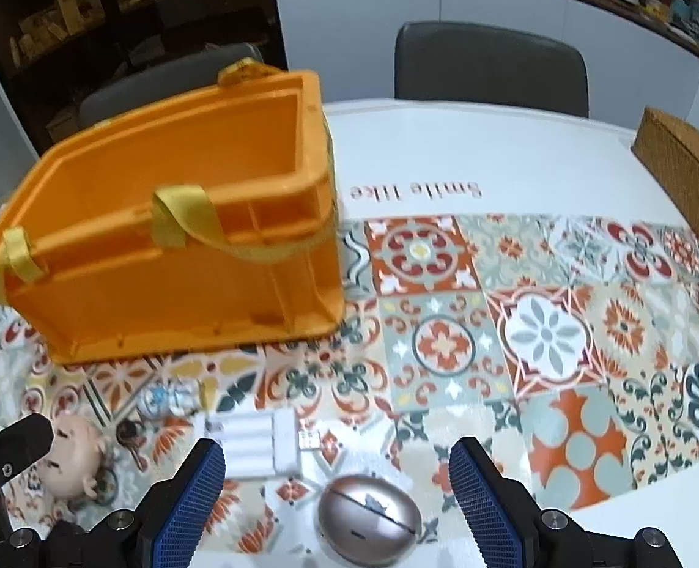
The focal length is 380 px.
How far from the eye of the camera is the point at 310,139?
0.693 ft

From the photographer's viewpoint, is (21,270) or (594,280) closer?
(21,270)

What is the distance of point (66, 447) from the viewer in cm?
20.3

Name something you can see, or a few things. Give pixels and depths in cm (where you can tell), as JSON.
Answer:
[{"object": "silver case", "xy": [369, 522], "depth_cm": 18.1}, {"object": "wicker box", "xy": [698, 183]}]

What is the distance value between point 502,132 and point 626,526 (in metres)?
0.517

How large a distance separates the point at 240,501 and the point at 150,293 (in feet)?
0.519

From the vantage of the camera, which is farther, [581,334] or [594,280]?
[594,280]

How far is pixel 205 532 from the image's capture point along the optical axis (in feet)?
0.657

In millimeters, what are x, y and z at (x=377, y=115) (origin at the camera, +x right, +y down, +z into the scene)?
(44, -262, 540)

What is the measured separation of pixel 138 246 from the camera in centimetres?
19.8

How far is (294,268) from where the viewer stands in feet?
0.796

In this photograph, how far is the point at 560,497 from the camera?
0.202 meters

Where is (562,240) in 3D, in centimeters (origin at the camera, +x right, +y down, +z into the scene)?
(22.7, -5.4, 35.8)

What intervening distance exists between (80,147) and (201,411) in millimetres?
298

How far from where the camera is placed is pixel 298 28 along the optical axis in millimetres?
760

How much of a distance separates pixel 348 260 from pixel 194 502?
0.282 meters

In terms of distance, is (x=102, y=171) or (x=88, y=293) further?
(x=102, y=171)

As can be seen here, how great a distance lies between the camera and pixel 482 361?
0.899 feet
